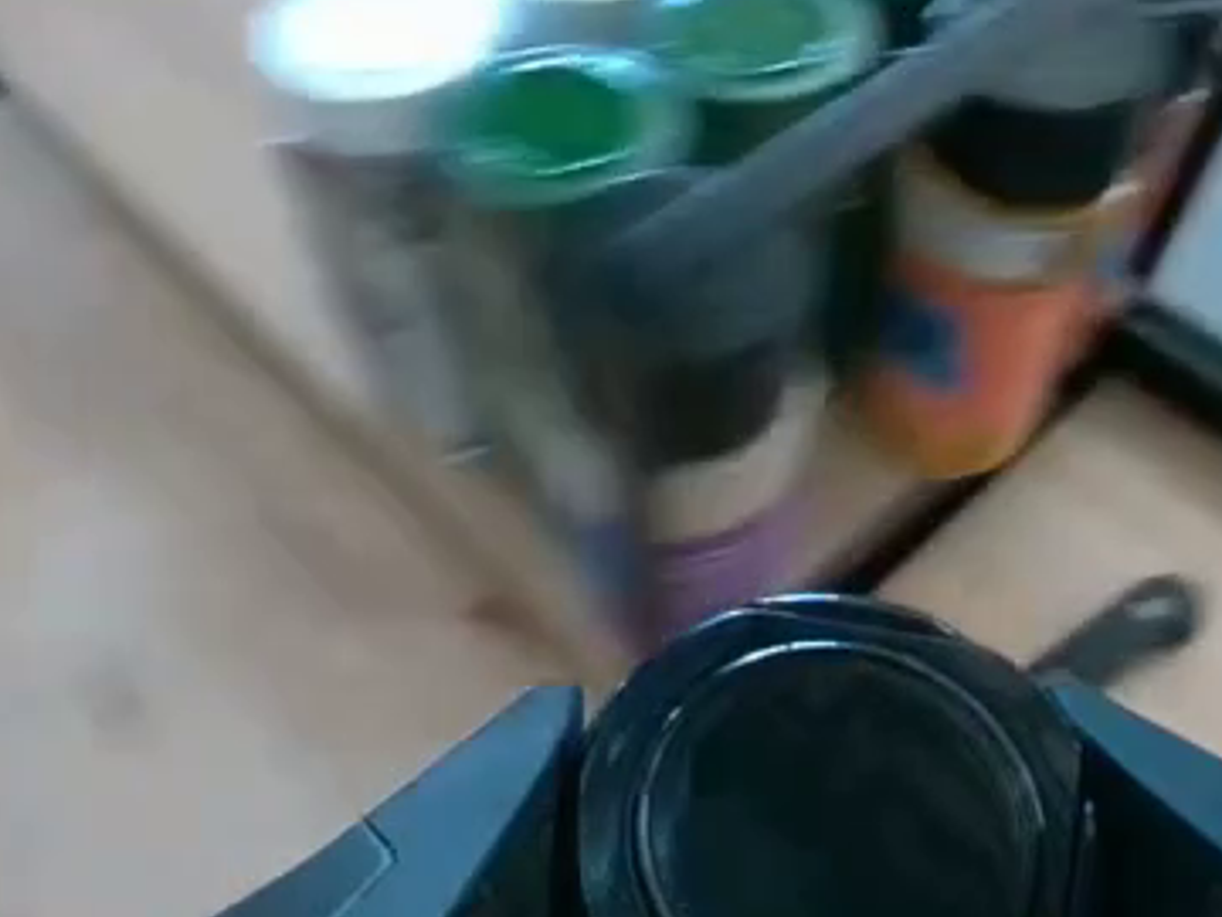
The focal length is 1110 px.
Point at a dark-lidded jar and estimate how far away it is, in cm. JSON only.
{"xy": [826, 816], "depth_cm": 8.7}
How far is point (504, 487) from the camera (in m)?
0.28
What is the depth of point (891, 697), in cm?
9.2
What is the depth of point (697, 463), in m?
0.18
